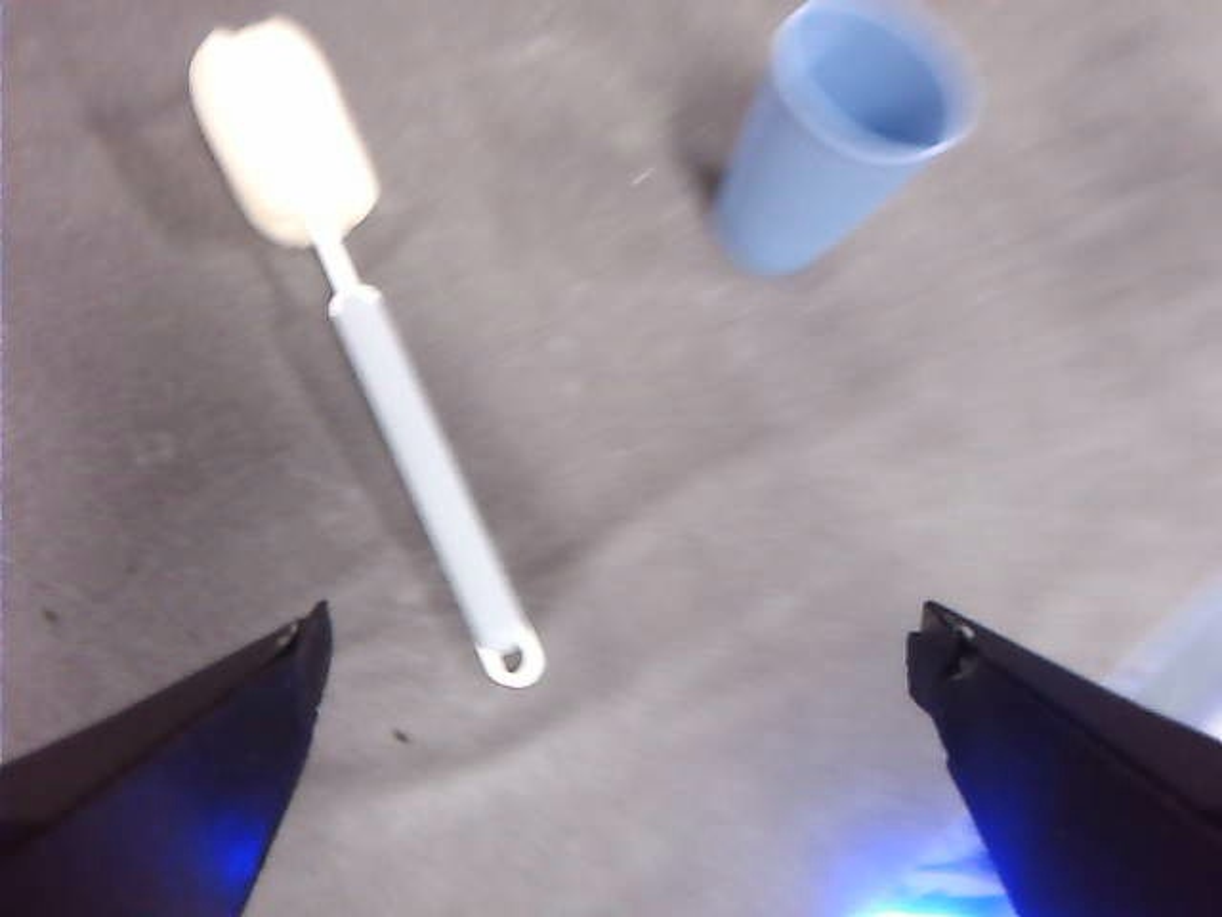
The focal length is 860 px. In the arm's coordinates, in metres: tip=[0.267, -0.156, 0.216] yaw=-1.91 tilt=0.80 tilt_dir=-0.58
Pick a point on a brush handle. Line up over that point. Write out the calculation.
Brush handle: at (422, 480)
Spot straight below the gripper: (492, 757)
Gap right in the image ≈ -0.033 m
Gap up in the image ≈ 0.097 m
Image right, in the arm's axes = (cos(yaw), sin(yaw)) = (cos(-1.91), sin(-1.91)) = (-0.333, -0.943)
Image up, in the arm's axes = (-sin(yaw), cos(yaw)) = (0.943, -0.333)
Move = gap right × image right + gap up × image up = -0.033 × (-0.333, -0.943) + 0.097 × (0.943, -0.333) = (0.102, -0.001) m
New position = tip + move = (0.267, -0.156) + (0.102, -0.001) = (0.369, -0.157) m
Distance to move = √(0.102² + (-0.001)²) = 0.102 m
Lined up before moving (within 0.02 m)? 0.102 ≥ 0.02, so no
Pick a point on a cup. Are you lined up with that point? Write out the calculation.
Cup: at (841, 134)
Spot straight below the gripper: (492, 757)
Gap right in the image ≈ 0.111 m
Gap up in the image ≈ 0.220 m
Image right, in the arm's axes = (cos(yaw), sin(yaw)) = (cos(-1.91), sin(-1.91)) = (-0.333, -0.943)
Image up, in the arm's axes = (-sin(yaw), cos(yaw)) = (0.943, -0.333)
Move = gap right × image right + gap up × image up = 0.111 × (-0.333, -0.943) + 0.220 × (0.943, -0.333) = (0.170, -0.178) m
New position = tip + move = (0.267, -0.156) + (0.170, -0.178) = (0.437, -0.334) m
Distance to move = √(0.170² + (-0.178)²) = 0.246 m
Lined up (within 0.02 m)? 0.246 ≥ 0.02, so no
